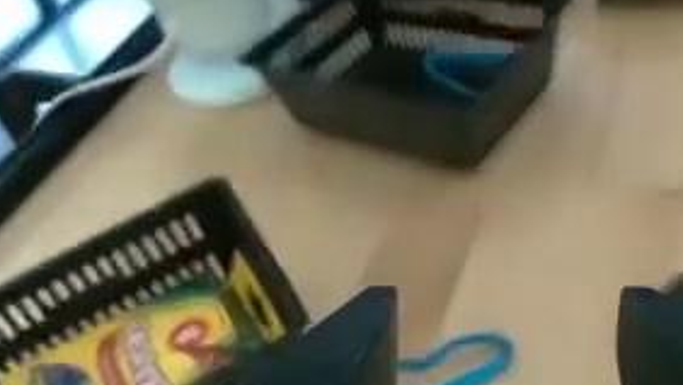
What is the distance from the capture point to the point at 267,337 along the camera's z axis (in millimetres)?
327

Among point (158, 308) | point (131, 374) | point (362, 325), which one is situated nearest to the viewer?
point (362, 325)

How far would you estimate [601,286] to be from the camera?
326mm

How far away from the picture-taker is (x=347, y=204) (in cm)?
41.4

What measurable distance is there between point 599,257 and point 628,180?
0.173 feet

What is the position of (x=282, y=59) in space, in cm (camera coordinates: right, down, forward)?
(-3.3, -7.8, 46.4)

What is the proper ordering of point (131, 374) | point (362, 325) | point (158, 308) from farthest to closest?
point (158, 308)
point (131, 374)
point (362, 325)

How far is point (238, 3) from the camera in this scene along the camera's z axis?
1.596 ft

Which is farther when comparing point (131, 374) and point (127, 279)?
point (127, 279)

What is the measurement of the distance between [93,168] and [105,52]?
109 millimetres

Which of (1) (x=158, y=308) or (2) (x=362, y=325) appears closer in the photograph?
(2) (x=362, y=325)

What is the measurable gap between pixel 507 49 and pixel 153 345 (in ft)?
0.82

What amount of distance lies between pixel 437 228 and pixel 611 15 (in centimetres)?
20.2

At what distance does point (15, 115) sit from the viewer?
0.55 meters

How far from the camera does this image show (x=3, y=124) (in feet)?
1.84

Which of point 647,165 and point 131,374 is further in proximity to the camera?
point 647,165

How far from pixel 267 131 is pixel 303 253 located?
0.12 metres

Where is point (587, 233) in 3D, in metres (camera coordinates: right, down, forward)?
(0.113, 0.019, 0.350)

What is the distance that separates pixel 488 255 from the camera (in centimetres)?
35.8

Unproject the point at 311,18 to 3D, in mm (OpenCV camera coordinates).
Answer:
(-17, -105, 476)

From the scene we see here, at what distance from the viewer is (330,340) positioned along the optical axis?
0.09m

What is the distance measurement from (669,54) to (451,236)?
0.587ft

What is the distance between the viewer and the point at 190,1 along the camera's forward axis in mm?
478
